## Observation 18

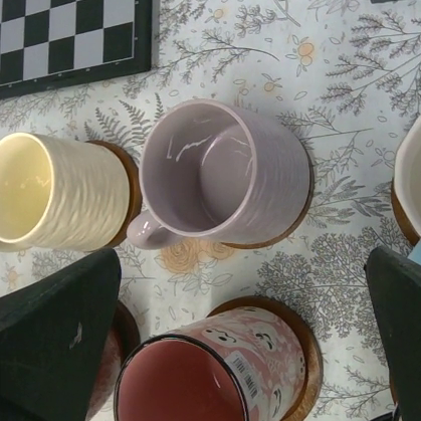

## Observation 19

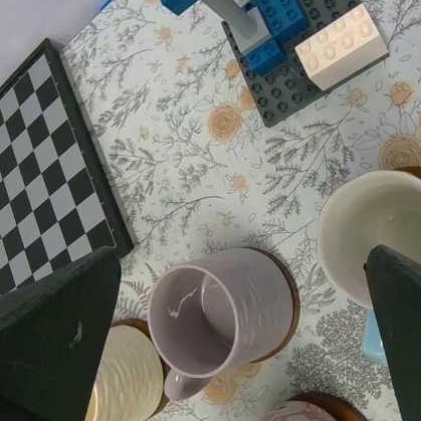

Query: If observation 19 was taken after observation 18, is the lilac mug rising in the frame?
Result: no
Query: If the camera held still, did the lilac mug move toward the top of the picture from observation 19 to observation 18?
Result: yes
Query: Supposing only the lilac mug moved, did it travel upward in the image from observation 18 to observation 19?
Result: no
